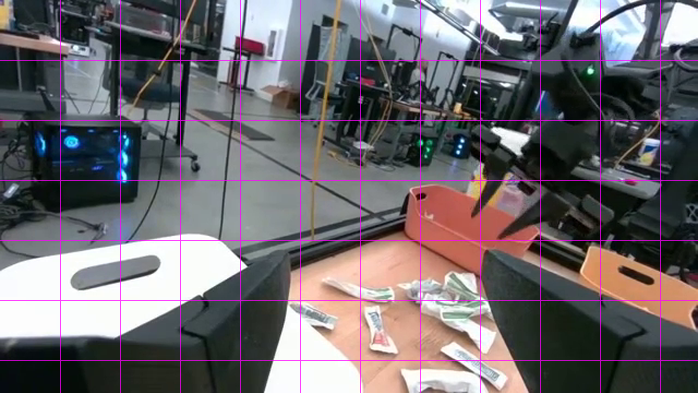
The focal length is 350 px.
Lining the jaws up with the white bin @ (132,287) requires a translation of 6.9 inches left and 3.8 inches down.
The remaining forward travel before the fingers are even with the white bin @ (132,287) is 5.0 inches.
